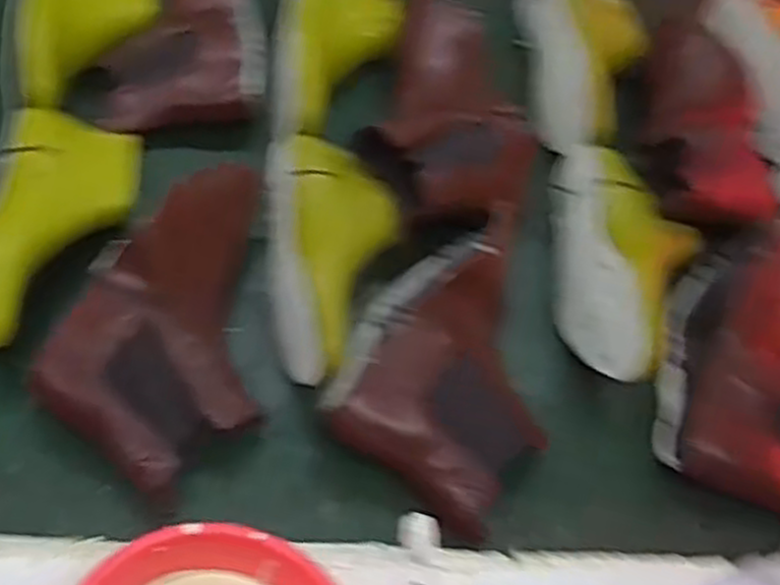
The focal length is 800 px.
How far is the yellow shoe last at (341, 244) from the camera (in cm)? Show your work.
Opposite edges: (312, 137), (312, 388)
Real span ≈ 21.7 cm
Span in pixels = 388 − 137 = 251 px
Distance = focal length × real span ÷ span in pixels = 800 × 21.7 ÷ 251 = 69.2 cm
